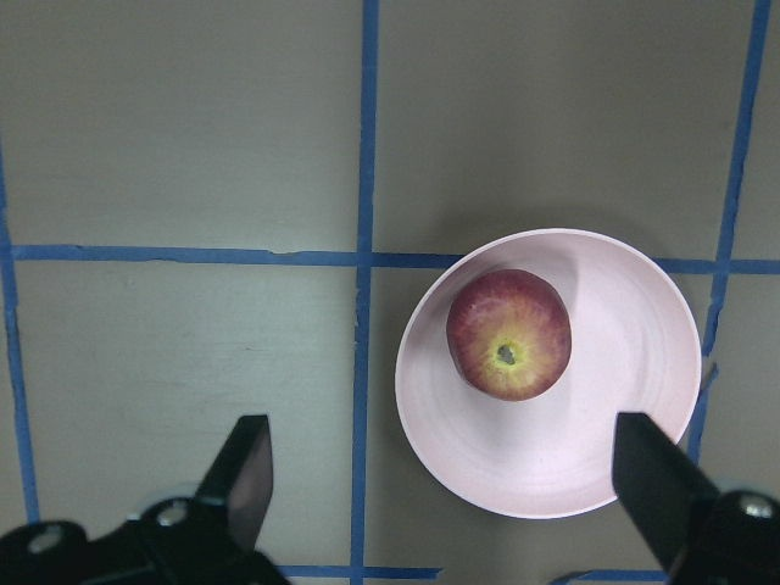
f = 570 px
1. For alignment with the red apple, would you move the gripper left or right?
1. left
2. right
2. right
2. Find the distance between the red apple and the camera.
1. 0.146 m
2. 0.318 m
3. 0.696 m
2. 0.318 m
